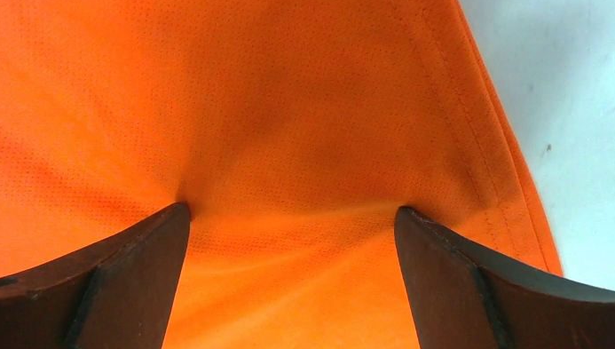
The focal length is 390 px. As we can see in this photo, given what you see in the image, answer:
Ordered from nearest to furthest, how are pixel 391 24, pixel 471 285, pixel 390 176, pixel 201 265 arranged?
pixel 471 285, pixel 391 24, pixel 390 176, pixel 201 265

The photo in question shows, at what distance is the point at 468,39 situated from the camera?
0.356 ft

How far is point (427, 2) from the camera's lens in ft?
0.337

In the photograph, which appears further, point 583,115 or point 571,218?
point 571,218

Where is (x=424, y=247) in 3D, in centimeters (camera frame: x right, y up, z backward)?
(3.5, -2.1, -11.5)

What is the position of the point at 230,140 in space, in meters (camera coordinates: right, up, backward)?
(-0.025, 0.011, -0.126)

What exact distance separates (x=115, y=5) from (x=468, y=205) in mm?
129

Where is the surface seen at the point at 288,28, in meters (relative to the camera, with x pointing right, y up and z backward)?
(-0.005, 0.041, -0.107)

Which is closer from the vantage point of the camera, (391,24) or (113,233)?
(391,24)

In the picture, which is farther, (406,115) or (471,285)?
(406,115)

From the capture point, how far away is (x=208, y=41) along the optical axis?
10.8 centimetres

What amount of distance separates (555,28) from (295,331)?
158 millimetres

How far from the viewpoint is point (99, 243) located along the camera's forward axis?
3.85 inches

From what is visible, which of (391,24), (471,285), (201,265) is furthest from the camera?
(201,265)

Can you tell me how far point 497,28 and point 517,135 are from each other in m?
0.037

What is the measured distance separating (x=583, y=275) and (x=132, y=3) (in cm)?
19.8

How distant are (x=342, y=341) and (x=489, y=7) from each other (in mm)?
154

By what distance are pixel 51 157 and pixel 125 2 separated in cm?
6.1

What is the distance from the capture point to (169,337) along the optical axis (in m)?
0.181

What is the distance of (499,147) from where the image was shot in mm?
127

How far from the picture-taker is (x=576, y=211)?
145mm

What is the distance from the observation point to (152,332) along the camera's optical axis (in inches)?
4.36

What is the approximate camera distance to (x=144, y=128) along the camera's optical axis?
0.123 m
